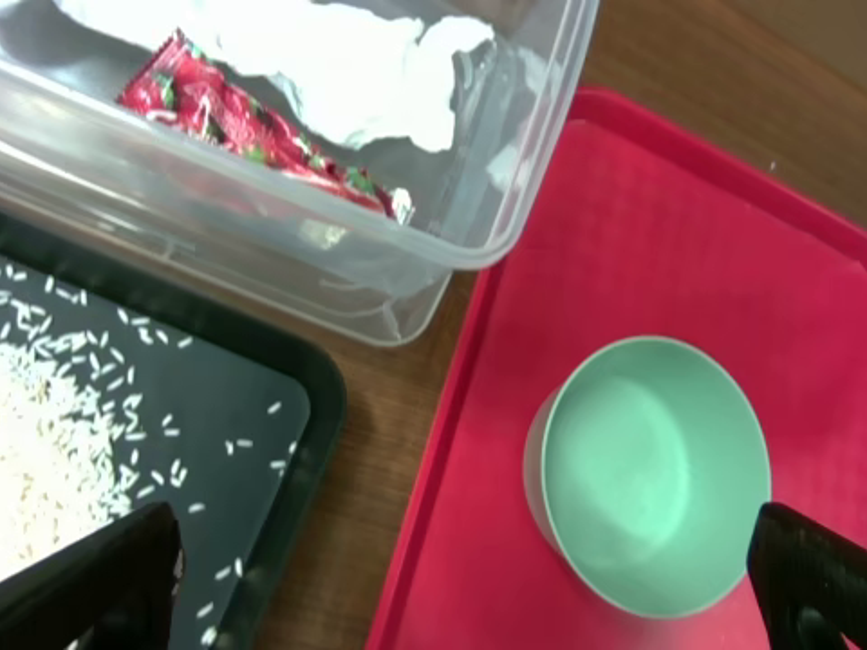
**Question:** Between the pale green bowl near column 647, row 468 and the black tray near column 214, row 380, which sits closer to the tool tip?
**Answer:** the black tray

**Question:** where's the red wrapper from the tool tip, lateral vertical and depth
Report lengths in centimetres. A rough figure will do.
**Answer:** 13 centimeters left, 5 centimeters up and 20 centimeters forward

